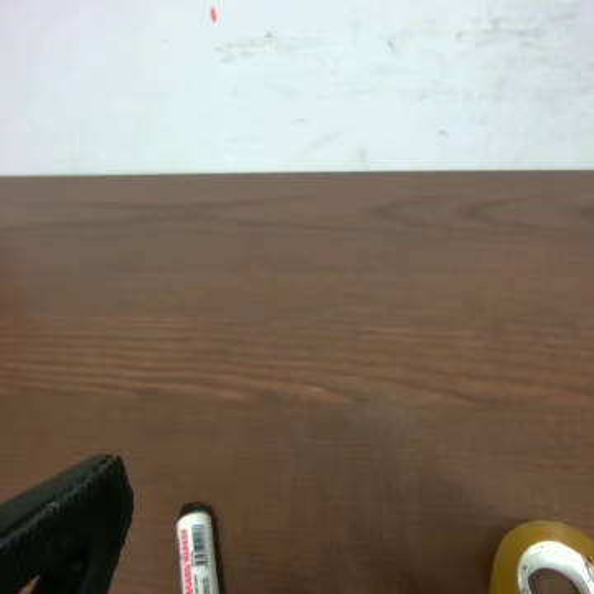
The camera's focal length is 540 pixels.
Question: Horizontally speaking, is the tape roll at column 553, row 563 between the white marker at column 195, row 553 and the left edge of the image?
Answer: no

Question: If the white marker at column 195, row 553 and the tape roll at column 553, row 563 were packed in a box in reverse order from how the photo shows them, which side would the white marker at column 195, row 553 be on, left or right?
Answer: right

